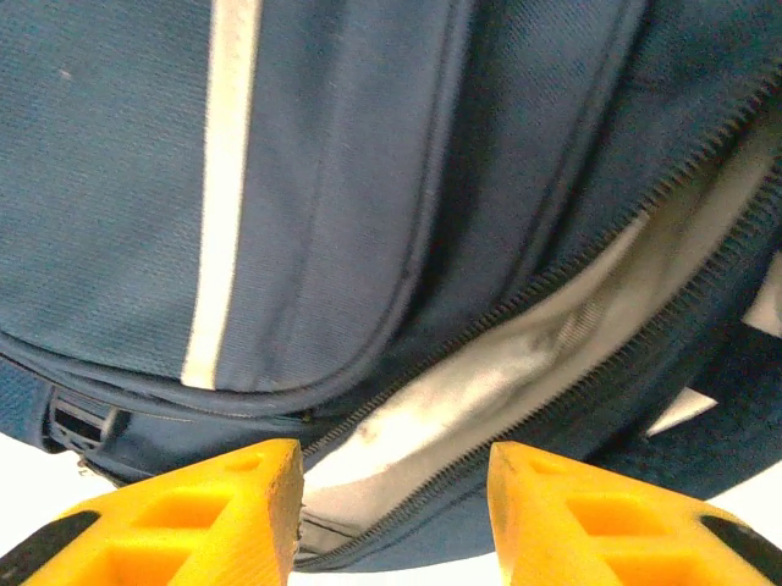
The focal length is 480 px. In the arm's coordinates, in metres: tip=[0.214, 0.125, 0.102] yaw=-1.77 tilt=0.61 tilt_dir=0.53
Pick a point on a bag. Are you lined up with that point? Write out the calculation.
Bag: pixel (403, 235)
Where the gripper would land if it went straight down: (457, 414)
Gap right in the image ~ -0.011 m
Gap up in the image ~ 0.048 m
Image right, in the arm's axes = (cos(yaw), sin(yaw)) = (cos(-1.77), sin(-1.77)) = (-0.198, -0.980)
Image up, in the arm's axes = (-sin(yaw), cos(yaw)) = (0.980, -0.198)
Move = gap right * image right + gap up * image up = -0.011 * (-0.198, -0.980) + 0.048 * (0.980, -0.198) = (0.049, 0.001) m
Goal = tip + move = (0.214, 0.125) + (0.049, 0.001) = (0.263, 0.126) m
Length of the move = sqrt(0.049**2 + 0.001**2) = 0.049 m
Lined up (within 0.02 m)? 0.049 >= 0.02, so no
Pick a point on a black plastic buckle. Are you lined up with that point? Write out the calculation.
Black plastic buckle: pixel (82, 424)
Where the gripper would land if it went straight down: (457, 414)
Gap right in the image ~ -0.167 m
Gap up in the image ~ -0.026 m
Image right, in the arm's axes = (cos(yaw), sin(yaw)) = (cos(-1.77), sin(-1.77)) = (-0.198, -0.980)
Image up, in the arm's axes = (-sin(yaw), cos(yaw)) = (0.980, -0.198)
Move = gap right * image right + gap up * image up = -0.167 * (-0.198, -0.980) + (-0.026) * (0.980, -0.198) = (0.008, 0.169) m
Goal = tip + move = (0.214, 0.125) + (0.008, 0.169) = (0.222, 0.294) m
Length of the move = sqrt(0.008**2 + 0.169**2) = 0.169 m
Lined up (within 0.02 m)? 0.169 >= 0.02, so no
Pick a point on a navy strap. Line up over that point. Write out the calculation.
Navy strap: pixel (715, 451)
Where the gripper would land if it went straight down: (457, 414)
Gap right in the image ~ 0.057 m
Gap up in the image ~ 0.002 m
Image right, in the arm's axes = (cos(yaw), sin(yaw)) = (cos(-1.77), sin(-1.77)) = (-0.198, -0.980)
Image up, in the arm's axes = (-sin(yaw), cos(yaw)) = (0.980, -0.198)
Move = gap right * image right + gap up * image up = 0.057 * (-0.198, -0.980) + 0.002 * (0.980, -0.198) = (-0.009, -0.056) m
Goal = tip + move = (0.214, 0.125) + (-0.009, -0.056) = (0.205, 0.069) m
Length of the move = sqrt((-0.009)**2 + (-0.056)**2) = 0.057 m
Lined up to begin with (within 0.02 m)? 0.057 >= 0.02, so no
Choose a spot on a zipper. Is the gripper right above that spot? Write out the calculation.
Zipper: pixel (761, 213)
Where the gripper would land if it went straight down: (457, 414)
Gap right in the image ~ 0.061 m
Gap up in the image ~ 0.048 m
Image right, in the arm's axes = (cos(yaw), sin(yaw)) = (cos(-1.77), sin(-1.77)) = (-0.198, -0.980)
Image up, in the arm's axes = (-sin(yaw), cos(yaw)) = (0.980, -0.198)
Move = gap right * image right + gap up * image up = 0.061 * (-0.198, -0.980) + 0.048 * (0.980, -0.198) = (0.035, -0.069) m
Goal = tip + move = (0.214, 0.125) + (0.035, -0.069) = (0.249, 0.056) m
Length of the move = sqrt(0.035**2 + (-0.069)**2) = 0.077 m
Lined up (within 0.02 m)? 0.077 >= 0.02, so no
